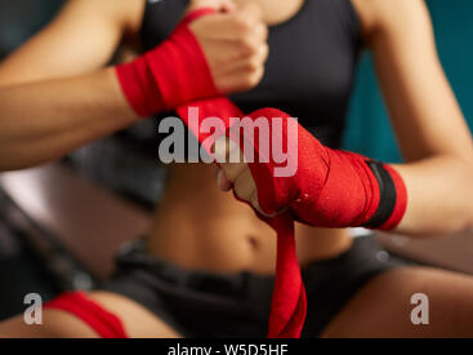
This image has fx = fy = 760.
real length of the black shorts near (241, 291) ... 15.4 inches
